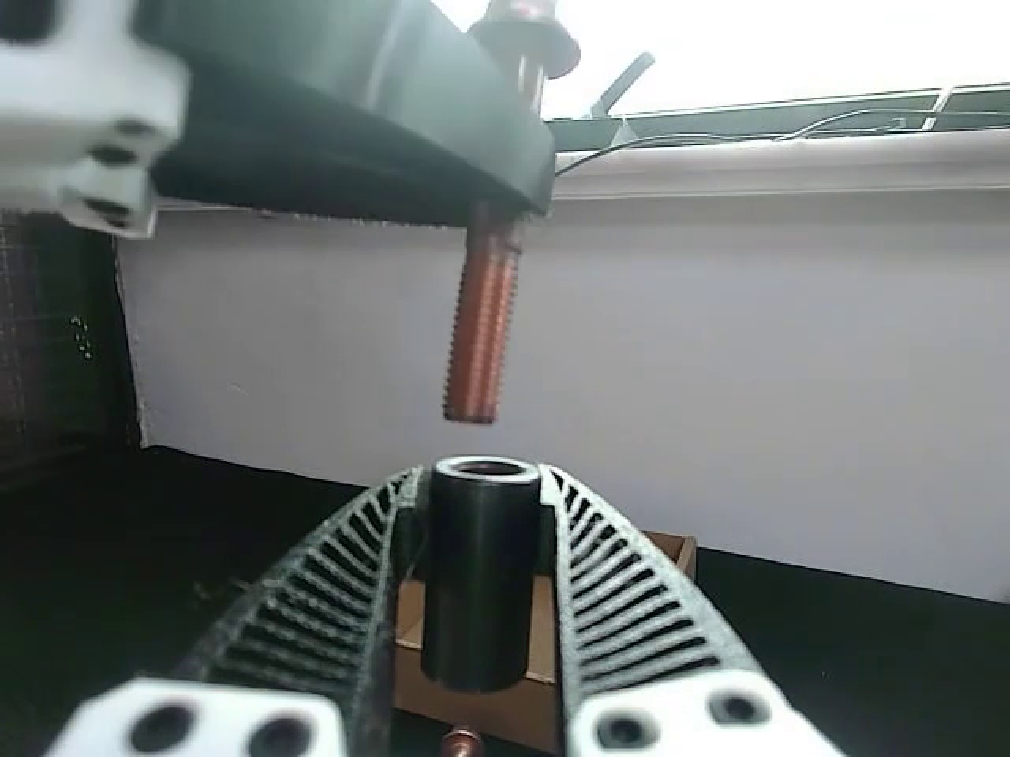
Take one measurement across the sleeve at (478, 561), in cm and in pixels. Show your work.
Actual size: about 4.0 cm
Opposite edges: (462, 692), (491, 457)
Size in pixels = sqrt((491 - 462)^2 + (692 - 457)^2) = 237 px
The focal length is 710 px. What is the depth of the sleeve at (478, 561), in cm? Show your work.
Depth = focal length * actual size / size in pixels = 710 * 4.0 / 237 = 12.0 cm
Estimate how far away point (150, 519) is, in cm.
61.1
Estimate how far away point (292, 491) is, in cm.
66.5
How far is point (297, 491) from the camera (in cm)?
66.4
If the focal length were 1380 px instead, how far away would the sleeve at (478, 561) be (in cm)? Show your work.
Depth = focal length * actual size / size in pixels = 1380 * 4.0 / 237 = 23.3 cm
